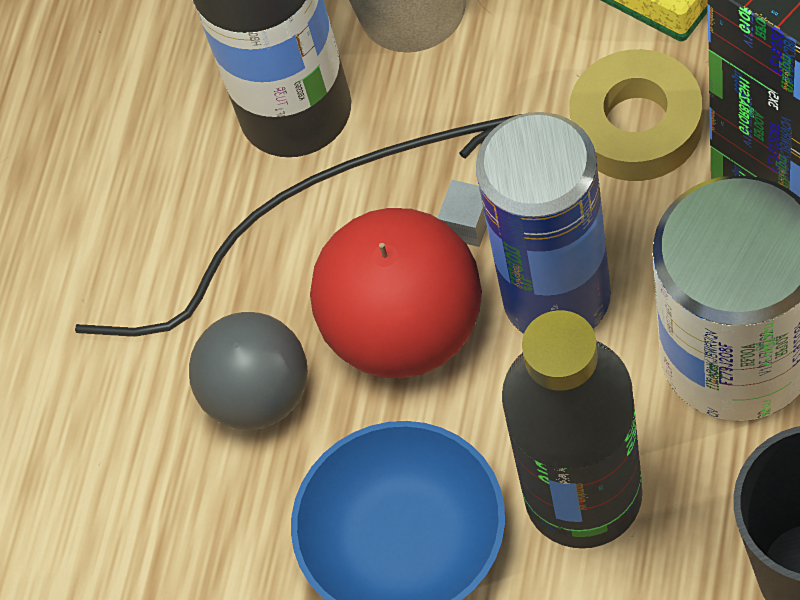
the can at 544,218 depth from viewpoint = 96 centimeters.
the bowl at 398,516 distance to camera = 104 centimeters.
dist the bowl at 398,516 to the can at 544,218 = 17 centimeters.
